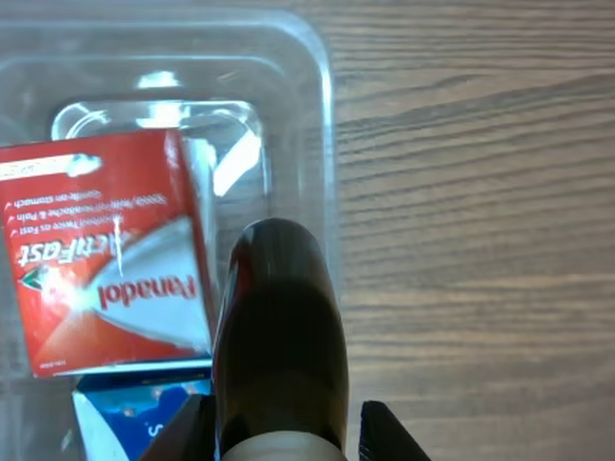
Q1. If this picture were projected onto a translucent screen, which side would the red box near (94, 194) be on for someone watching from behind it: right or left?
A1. right

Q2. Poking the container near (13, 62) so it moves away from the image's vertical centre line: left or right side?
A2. right

